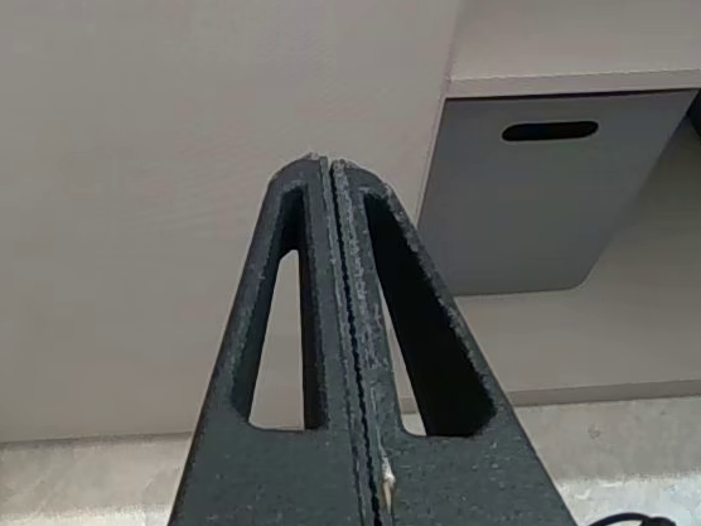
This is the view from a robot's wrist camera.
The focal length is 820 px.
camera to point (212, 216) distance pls 553 mm.
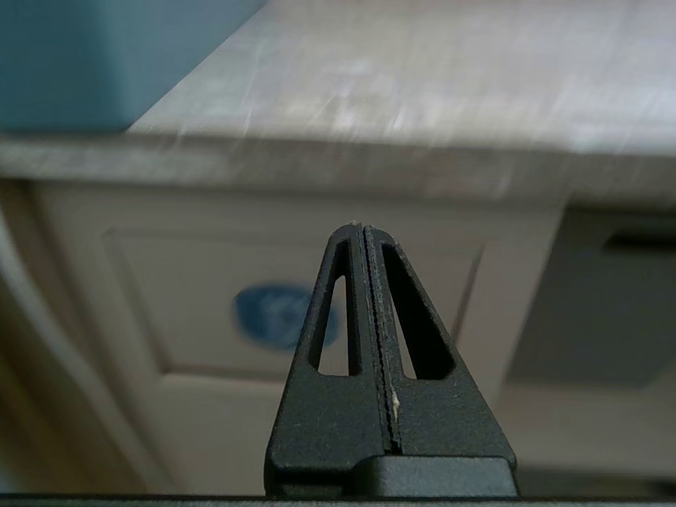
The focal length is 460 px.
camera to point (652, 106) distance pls 288 mm.
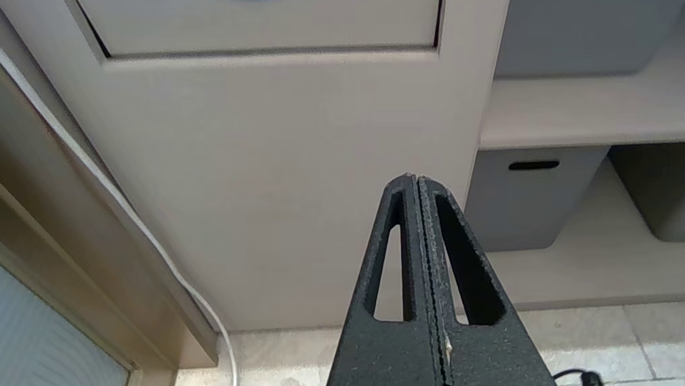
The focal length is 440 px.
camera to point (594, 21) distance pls 496 mm.
